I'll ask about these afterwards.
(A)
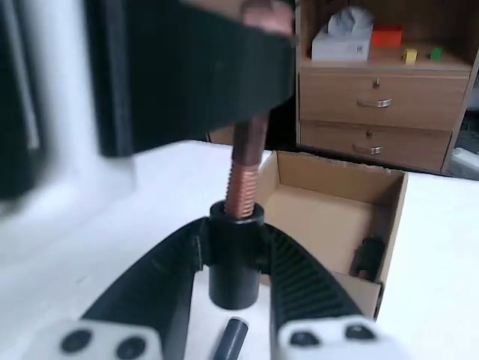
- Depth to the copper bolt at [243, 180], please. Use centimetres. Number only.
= 11.7
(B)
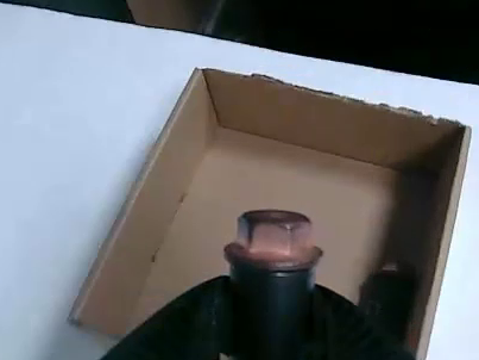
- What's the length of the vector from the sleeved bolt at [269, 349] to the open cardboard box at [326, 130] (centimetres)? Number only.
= 21.3
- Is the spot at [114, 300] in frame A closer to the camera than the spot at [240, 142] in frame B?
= yes
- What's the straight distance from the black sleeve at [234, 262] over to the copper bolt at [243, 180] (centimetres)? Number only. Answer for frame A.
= 3.0
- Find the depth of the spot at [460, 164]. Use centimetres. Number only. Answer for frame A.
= 157.5
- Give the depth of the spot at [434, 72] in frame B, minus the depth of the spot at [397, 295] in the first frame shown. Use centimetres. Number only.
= 75.6
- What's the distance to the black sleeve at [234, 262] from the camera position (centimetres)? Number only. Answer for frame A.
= 12.0
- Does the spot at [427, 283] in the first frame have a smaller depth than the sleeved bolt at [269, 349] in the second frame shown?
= no
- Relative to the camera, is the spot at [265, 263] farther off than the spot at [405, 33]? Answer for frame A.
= no
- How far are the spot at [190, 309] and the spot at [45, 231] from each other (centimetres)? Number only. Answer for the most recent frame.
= 23.7
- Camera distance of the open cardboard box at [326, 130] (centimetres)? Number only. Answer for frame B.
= 31.3
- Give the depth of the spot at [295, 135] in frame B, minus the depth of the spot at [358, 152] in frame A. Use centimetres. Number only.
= -93.8
